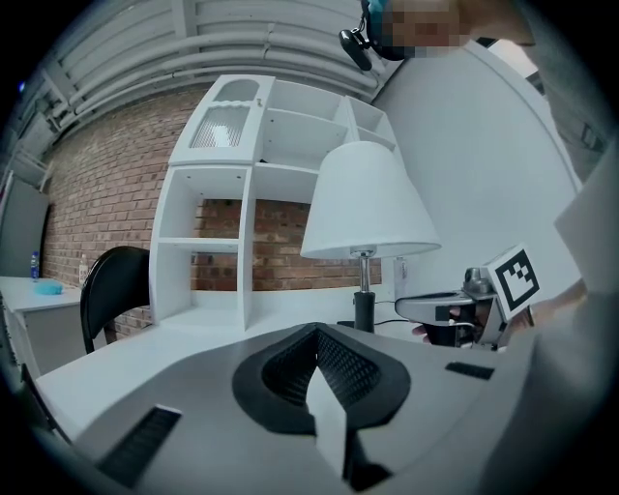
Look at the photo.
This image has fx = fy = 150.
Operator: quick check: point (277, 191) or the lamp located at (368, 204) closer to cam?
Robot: the lamp located at (368, 204)
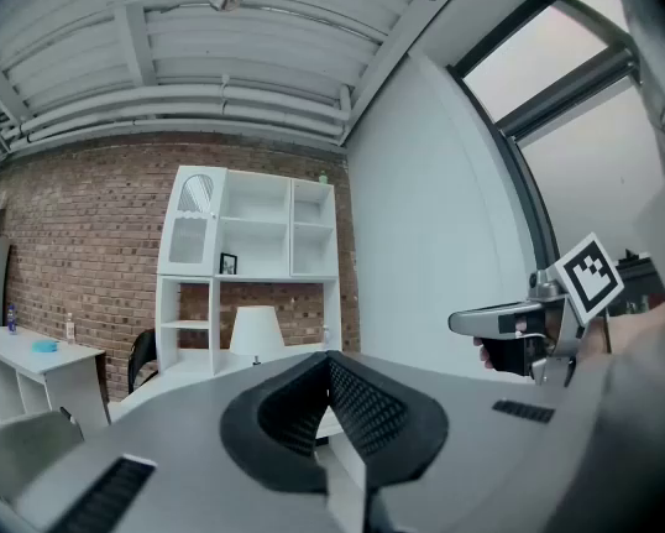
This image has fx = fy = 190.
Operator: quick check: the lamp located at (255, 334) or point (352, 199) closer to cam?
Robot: the lamp located at (255, 334)
